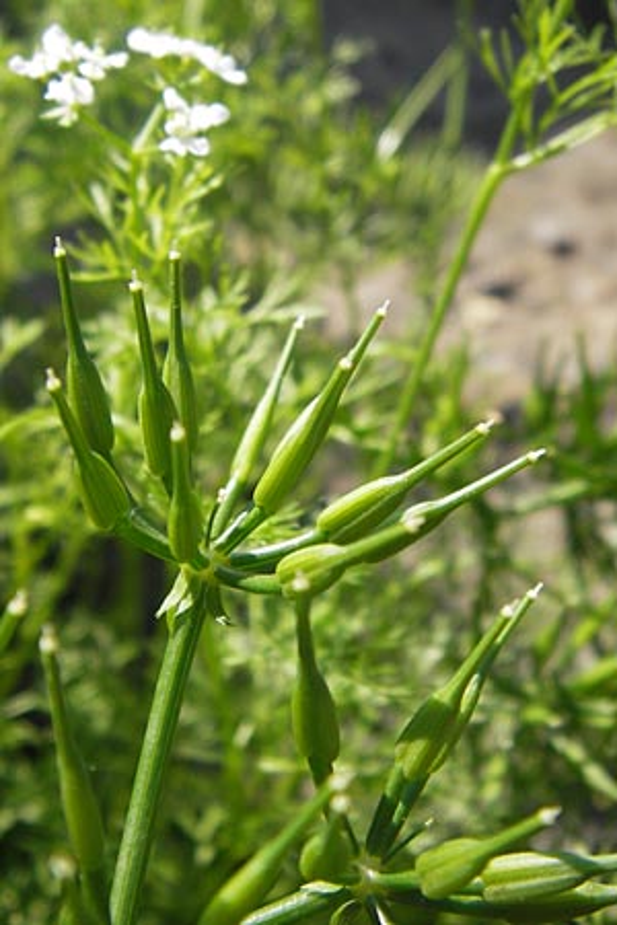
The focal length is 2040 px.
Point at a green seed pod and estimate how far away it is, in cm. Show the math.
Location: (439, 730)
Edge pixels: (367, 849), (537, 586)
Apparent span = √((537 - 367)² + (849 - 586)²) = 313 px
Real span ≈ 1.4 cm
Distance = focal length × real span / apparent span = 2040 × 1.4 / 313 = 9.1 cm
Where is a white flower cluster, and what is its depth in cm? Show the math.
Location: (95, 64)
Edge pixels: (11, 58), (229, 112)
Apparent span = √((229 - 11)² + (112 - 58)²) = 225 px
Real span ≈ 1.2 cm
Distance = focal length × real span / apparent span = 2040 × 1.2 / 225 = 10.9 cm
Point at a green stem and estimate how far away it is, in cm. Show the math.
Location: (451, 288)
Edge pixels: (377, 473), (517, 107)
Apparent span = √((517 - 377)² + (473 - 107)²) = 392 px
Real span ≈ 2.3 cm
Distance = focal length × real span / apparent span = 2040 × 2.3 / 392 = 12.0 cm
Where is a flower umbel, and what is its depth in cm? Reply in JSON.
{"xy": [186, 50], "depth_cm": 11.4}
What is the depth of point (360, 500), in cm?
9.1
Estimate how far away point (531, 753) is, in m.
0.144
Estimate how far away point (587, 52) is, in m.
0.121
